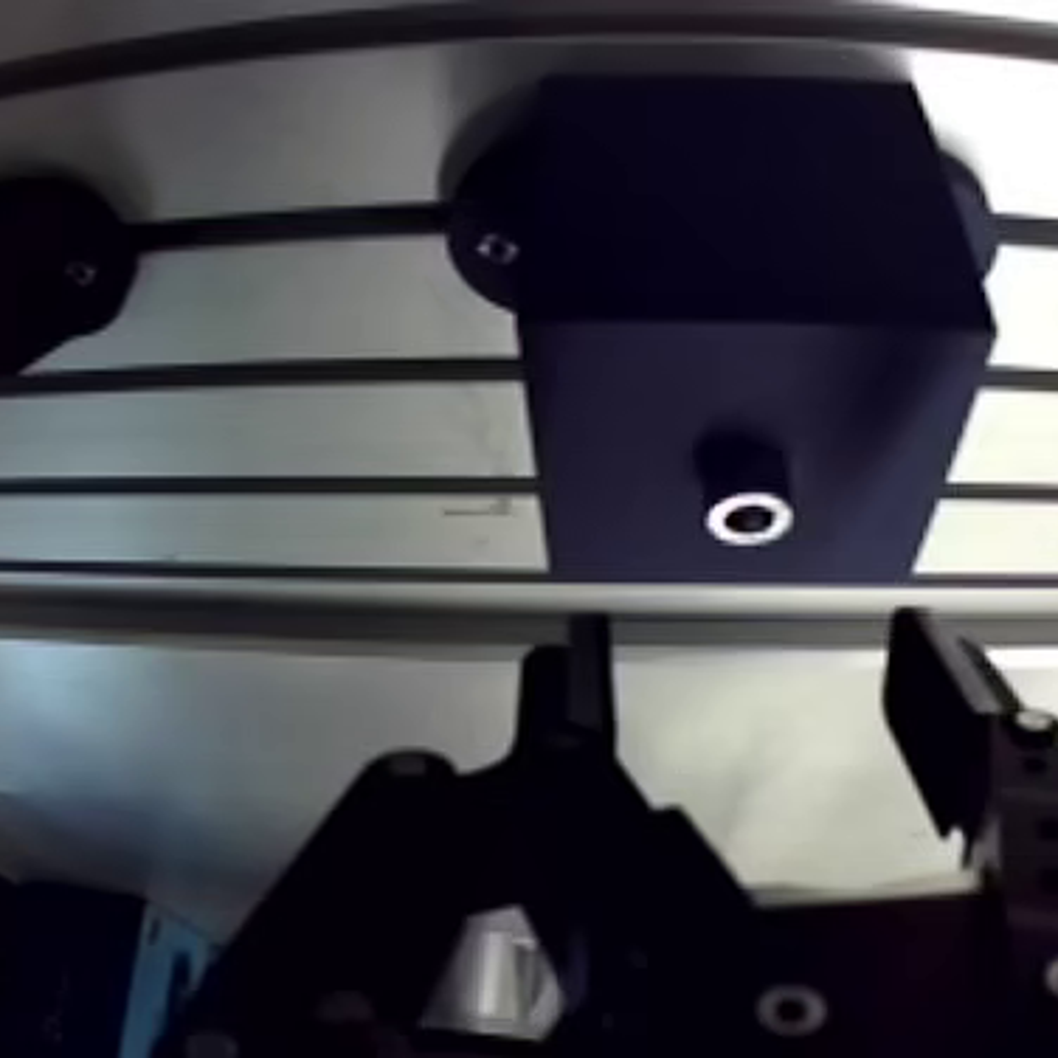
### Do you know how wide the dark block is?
approximately 7.3 centimetres

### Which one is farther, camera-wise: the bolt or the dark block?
the bolt

